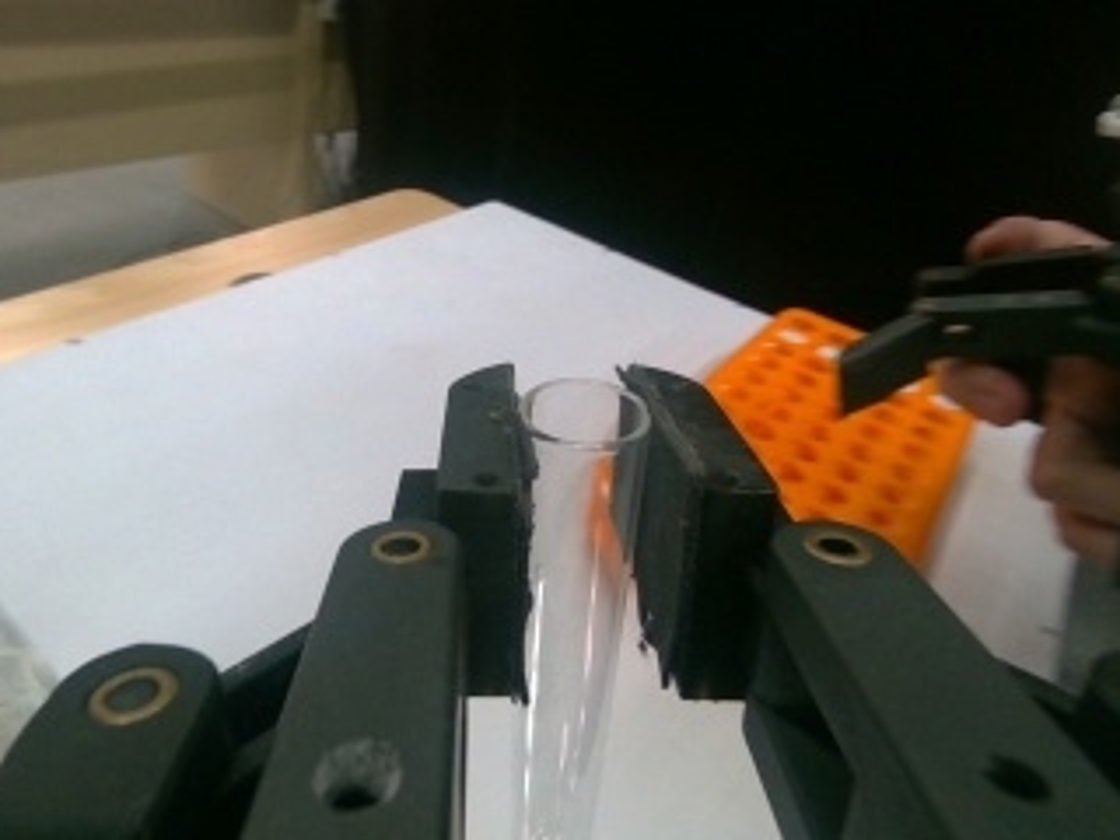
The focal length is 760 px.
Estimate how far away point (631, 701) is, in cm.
28.9
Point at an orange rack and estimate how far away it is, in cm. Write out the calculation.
Location: (862, 467)
Opposite edges: (709, 378), (953, 474)
Apparent size = sqrt((953 - 709)**2 + (474 - 378)**2) = 262 px
Real size ~ 12.3 cm
Depth = focal length * real size / apparent size = 760 * 12.3 / 262 = 35.7 cm
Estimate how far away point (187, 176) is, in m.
2.137
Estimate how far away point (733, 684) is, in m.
0.084
